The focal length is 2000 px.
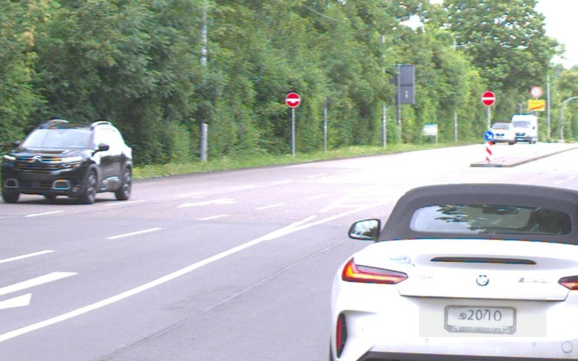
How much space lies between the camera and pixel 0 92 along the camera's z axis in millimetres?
49971

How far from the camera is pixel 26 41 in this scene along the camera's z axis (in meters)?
53.2

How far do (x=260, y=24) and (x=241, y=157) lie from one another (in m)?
12.8

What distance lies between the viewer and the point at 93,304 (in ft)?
61.7

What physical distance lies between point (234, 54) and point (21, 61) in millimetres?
22214

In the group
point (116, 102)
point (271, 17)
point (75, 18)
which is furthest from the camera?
point (271, 17)

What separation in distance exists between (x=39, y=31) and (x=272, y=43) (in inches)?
977

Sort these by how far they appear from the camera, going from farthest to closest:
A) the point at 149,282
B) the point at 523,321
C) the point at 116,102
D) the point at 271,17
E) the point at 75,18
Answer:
1. the point at 271,17
2. the point at 116,102
3. the point at 75,18
4. the point at 149,282
5. the point at 523,321

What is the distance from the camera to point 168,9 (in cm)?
5835

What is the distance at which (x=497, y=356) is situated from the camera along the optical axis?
10.6 metres

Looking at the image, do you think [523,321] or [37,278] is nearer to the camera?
[523,321]

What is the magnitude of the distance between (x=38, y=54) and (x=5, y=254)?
25.1 meters

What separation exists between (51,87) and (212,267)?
29.7 m

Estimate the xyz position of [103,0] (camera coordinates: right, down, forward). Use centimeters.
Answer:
(-527, -508, 5695)

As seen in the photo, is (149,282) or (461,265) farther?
(149,282)

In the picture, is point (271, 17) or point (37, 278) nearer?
point (37, 278)

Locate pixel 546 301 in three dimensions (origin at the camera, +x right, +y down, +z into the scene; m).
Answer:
(1.37, 0.64, 10.65)

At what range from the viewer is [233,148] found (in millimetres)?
71625

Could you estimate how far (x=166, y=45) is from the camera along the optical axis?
57.8 metres

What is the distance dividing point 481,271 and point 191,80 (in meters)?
50.1

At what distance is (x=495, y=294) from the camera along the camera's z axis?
10683 millimetres

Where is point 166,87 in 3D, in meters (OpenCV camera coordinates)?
(-3.46, -2.61, 56.70)

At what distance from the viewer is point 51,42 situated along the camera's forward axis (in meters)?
53.1
